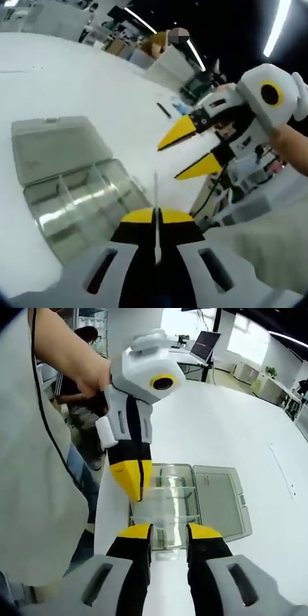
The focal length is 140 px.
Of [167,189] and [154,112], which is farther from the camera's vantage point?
[154,112]

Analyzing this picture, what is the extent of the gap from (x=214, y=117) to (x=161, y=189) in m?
0.227

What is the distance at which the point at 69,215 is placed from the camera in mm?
153

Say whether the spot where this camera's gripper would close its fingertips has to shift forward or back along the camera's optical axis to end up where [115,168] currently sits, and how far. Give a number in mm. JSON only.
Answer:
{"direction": "forward", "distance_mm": 99}

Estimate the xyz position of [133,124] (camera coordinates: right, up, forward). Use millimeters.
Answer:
(-64, 95, 425)

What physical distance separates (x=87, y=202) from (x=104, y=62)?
0.817 m

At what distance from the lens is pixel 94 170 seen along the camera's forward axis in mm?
178

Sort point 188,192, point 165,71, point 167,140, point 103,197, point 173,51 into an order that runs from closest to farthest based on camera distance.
point 167,140 < point 103,197 < point 188,192 < point 173,51 < point 165,71

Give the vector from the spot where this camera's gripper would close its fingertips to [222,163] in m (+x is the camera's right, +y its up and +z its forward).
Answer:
(0.075, 0.036, 0.005)

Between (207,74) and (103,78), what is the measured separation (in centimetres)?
196.3

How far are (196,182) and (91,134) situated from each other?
371 mm

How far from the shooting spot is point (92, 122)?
30.4 cm

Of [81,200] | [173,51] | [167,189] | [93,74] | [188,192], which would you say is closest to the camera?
[81,200]

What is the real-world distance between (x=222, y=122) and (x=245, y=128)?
39mm

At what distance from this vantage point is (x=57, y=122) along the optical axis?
0.203 m

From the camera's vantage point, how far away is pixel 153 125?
51.6cm

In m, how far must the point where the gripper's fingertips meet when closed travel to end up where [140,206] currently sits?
0.103

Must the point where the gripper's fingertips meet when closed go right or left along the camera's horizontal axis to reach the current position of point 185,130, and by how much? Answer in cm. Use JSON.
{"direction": "right", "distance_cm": 3.6}

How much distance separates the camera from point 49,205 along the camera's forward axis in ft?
0.459

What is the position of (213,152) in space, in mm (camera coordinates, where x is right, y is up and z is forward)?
(63, 1, 133)

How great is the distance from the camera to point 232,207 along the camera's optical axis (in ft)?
3.467

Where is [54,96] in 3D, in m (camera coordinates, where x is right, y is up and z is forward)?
(-0.252, 0.142, 0.252)

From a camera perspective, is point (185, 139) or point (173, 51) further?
point (173, 51)

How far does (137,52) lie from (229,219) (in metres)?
1.936

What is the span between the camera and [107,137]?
0.307m

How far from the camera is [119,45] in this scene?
9.072ft

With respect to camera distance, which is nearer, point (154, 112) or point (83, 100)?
point (83, 100)
